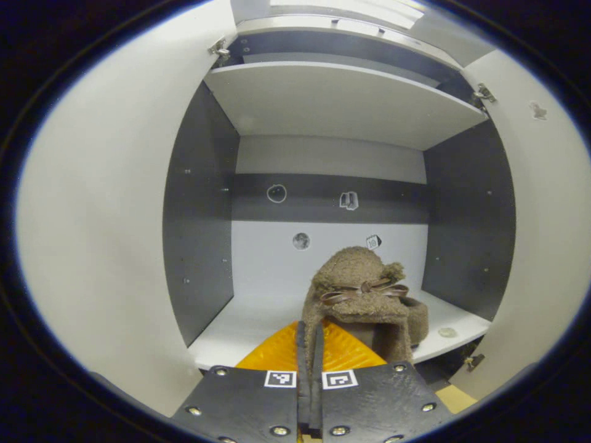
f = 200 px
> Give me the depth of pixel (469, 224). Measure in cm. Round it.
29 cm
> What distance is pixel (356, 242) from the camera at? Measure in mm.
418 mm
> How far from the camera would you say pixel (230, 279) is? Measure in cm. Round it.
42 cm
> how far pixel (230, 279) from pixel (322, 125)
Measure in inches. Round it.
17 in
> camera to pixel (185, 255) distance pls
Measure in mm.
240 mm
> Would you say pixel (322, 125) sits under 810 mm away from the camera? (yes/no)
Yes
